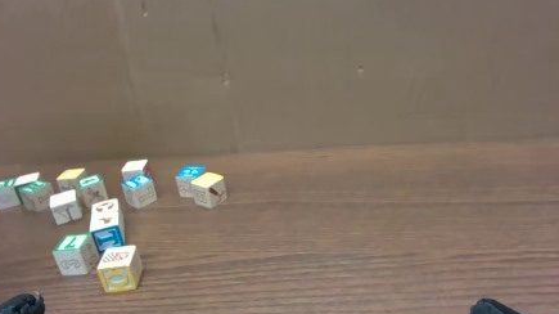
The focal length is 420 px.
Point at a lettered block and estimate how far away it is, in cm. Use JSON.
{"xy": [107, 227], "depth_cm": 44.1}
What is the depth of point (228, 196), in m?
0.532
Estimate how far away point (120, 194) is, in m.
0.577
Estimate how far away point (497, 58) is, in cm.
53.6
